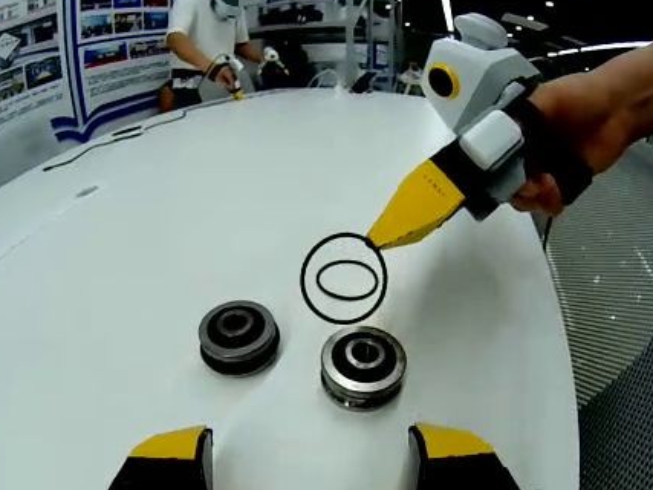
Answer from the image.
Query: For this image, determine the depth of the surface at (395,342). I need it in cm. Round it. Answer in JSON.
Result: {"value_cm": 15}
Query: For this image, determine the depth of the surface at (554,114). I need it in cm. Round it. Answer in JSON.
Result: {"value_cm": 15}
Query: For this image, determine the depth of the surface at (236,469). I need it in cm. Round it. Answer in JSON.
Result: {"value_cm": 11}
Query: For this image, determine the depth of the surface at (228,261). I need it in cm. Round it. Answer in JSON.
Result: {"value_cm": 24}
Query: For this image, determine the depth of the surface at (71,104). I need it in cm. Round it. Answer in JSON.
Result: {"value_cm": 152}
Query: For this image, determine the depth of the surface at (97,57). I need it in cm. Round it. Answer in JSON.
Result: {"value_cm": 156}
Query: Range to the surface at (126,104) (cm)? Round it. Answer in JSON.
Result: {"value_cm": 197}
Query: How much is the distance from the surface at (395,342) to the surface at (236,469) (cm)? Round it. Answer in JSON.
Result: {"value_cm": 10}
